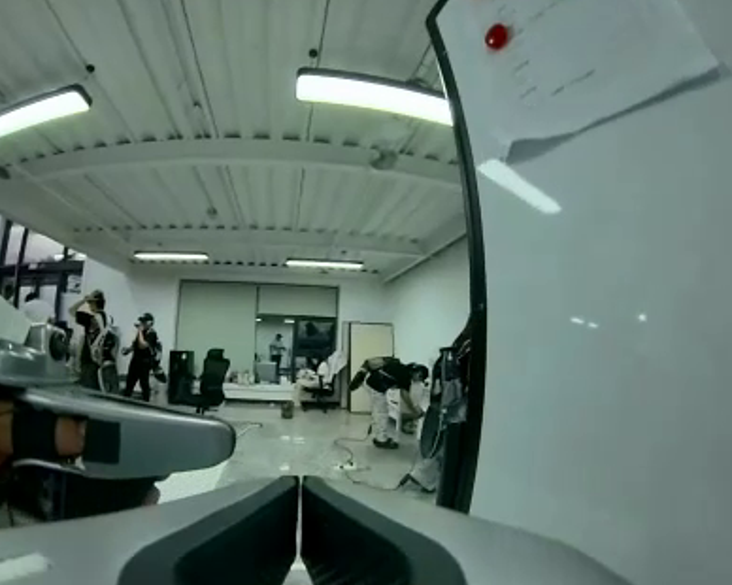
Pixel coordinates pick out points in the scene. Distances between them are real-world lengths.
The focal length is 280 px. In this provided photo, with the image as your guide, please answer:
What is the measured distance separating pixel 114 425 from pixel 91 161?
3022 mm

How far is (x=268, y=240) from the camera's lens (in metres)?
3.85

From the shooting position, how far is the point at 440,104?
1.52 m

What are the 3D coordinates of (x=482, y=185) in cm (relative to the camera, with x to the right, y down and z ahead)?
(12.1, -11.1, 29.2)

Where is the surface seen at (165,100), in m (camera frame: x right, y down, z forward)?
(-1.317, -1.423, 1.552)

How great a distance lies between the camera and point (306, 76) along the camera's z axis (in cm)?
127.5

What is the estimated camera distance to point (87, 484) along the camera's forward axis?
0.08 meters

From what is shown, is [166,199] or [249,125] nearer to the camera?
[249,125]

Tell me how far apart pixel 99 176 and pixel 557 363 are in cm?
364.8

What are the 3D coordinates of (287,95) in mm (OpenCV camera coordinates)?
(-475, -1366, 1753)

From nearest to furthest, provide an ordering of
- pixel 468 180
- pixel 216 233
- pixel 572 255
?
pixel 572 255
pixel 468 180
pixel 216 233

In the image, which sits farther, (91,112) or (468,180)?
(91,112)

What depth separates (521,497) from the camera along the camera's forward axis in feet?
0.62

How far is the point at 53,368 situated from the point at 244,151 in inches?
96.49

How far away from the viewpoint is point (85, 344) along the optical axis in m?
2.30

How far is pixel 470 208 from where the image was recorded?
30.6 cm

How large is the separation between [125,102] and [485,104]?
2.43m

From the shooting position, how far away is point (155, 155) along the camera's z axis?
6.213 ft

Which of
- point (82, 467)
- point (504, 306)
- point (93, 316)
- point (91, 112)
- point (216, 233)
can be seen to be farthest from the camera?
point (216, 233)

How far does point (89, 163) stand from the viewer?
1.72 meters

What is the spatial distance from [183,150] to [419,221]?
285.9 centimetres
